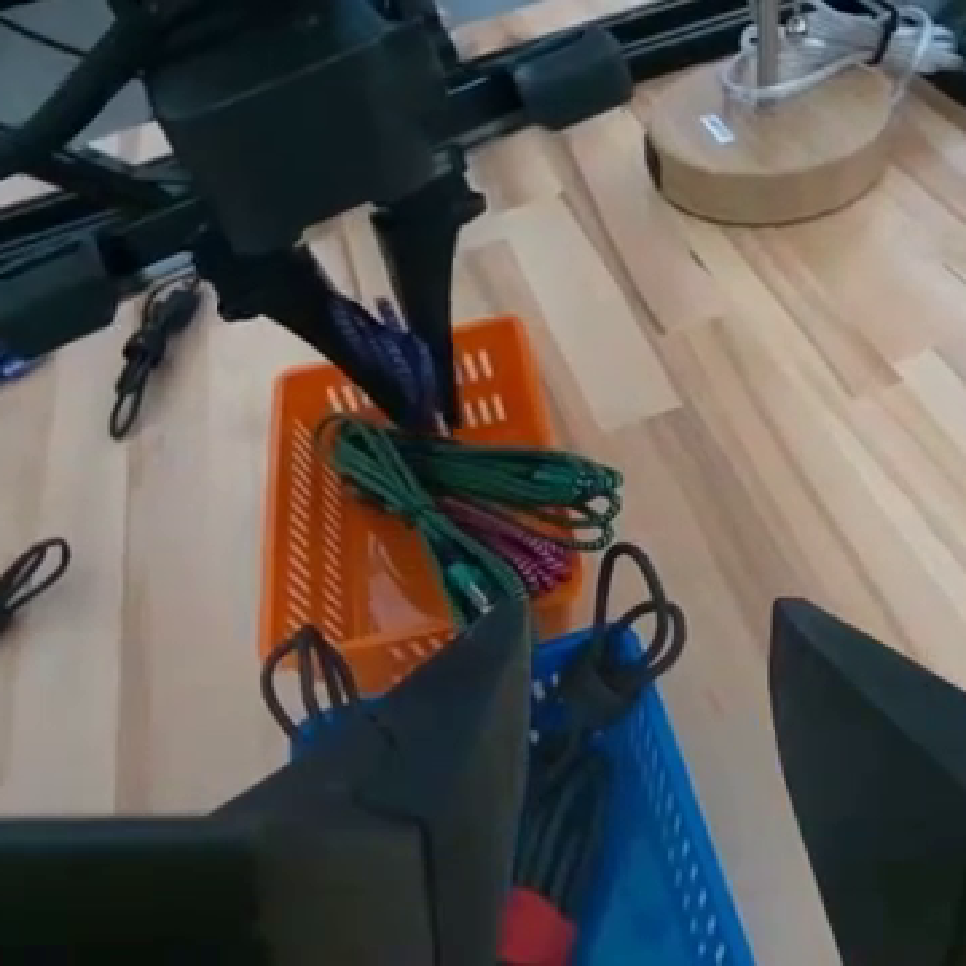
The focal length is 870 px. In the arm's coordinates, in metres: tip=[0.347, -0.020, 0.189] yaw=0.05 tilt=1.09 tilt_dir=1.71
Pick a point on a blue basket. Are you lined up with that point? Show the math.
Blue basket: at (664, 913)
Going straight down, the gripper lands at: (717, 940)
Error right in the image ≈ -0.017 m
Error up in the image ≈ 0.022 m
Image right, in the arm's axes = (cos(yaw), sin(yaw)) = (cos(0.05), sin(0.05)) = (0.999, 0.050)
Image up, in the arm's axes = (-sin(yaw), cos(yaw)) = (-0.050, 0.999)
Move = error right × image right + error up × image up = -0.017 × (0.999, 0.050) + 0.022 × (-0.050, 0.999) = (-0.018, 0.021) m
New position = tip + move = (0.347, -0.020) + (-0.018, 0.021) = (0.329, 0.001) m
Length of the move = √((-0.018)² + 0.021²) = 0.028 m
Lined up (within 0.02 m)? 0.028 ≥ 0.02, so no
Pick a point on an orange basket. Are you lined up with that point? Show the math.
Orange basket: at (352, 580)
Going straight down, the gripper lands at: (717, 940)
Error right in the image ≈ -0.140 m
Error up in the image ≈ 0.158 m
Image right, in the arm's axes = (cos(yaw), sin(yaw)) = (cos(0.05), sin(0.05)) = (0.999, 0.050)
Image up, in the arm's axes = (-sin(yaw), cos(yaw)) = (-0.050, 0.999)
Move = error right × image right + error up × image up = -0.140 × (0.999, 0.050) + 0.158 × (-0.050, 0.999) = (-0.148, 0.151) m
New position = tip + move = (0.347, -0.020) + (-0.148, 0.151) = (0.199, 0.131) m
Length of the move = √((-0.148)² + 0.151²) = 0.211 m
Lined up (within 0.02 m)? 0.211 ≥ 0.02, so no
